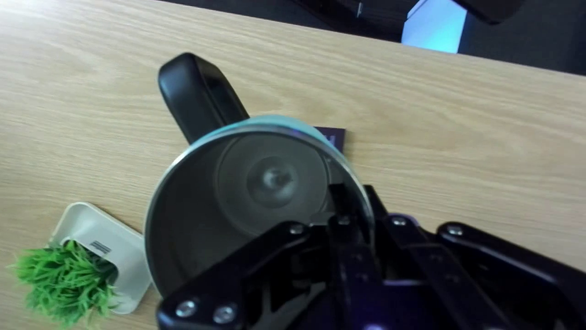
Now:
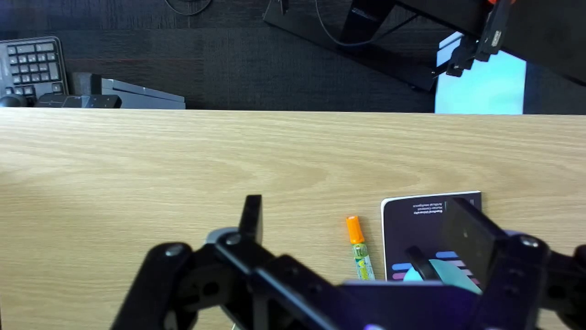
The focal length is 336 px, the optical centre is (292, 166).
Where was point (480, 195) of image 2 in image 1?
[344, 133]
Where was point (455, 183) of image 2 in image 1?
[321, 115]
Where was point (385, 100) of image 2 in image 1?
hidden
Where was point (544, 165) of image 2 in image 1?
[423, 110]
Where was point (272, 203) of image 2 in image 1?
[110, 106]
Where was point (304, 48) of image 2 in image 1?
out of view
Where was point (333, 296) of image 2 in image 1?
on the gripper
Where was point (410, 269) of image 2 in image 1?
hidden
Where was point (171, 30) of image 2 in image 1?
out of view
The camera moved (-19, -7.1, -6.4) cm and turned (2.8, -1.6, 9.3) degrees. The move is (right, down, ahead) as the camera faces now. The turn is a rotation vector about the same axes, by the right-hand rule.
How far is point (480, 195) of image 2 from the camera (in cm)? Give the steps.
In image 1: (344, 133)
Lens distortion: small
With the camera's turn undone = (344, 133) rotated by (-2.8, 1.6, -9.3) degrees = (349, 141)
Shift in x = 349 - 480 = -131 px
Pixels from centre = 349 - 292 = 57 px
Depth = (focal length * move right - pixels from centre * move ahead) / shift = (336 * (-19) - 57 * (-6.4)) / (-131) = (-6384 - (-364.8)) / (-131) = -6019.2 / (-131) = 45.9 cm
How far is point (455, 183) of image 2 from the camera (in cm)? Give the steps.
In image 1: (321, 115)
Lens distortion: small
With the camera's turn undone = (321, 115) rotated by (-2.8, 1.6, -9.3) degrees = (323, 127)
Shift in x = 323 - 455 = -132 px
Pixels from centre = 323 - 292 = 31 px
Depth = (focal length * move right - pixels from centre * move ahead) / shift = (336 * (-19) - 31 * (-6.4)) / (-132) = (-6384 - (-198.4)) / (-132) = -6185.6 / (-132) = 46.9 cm
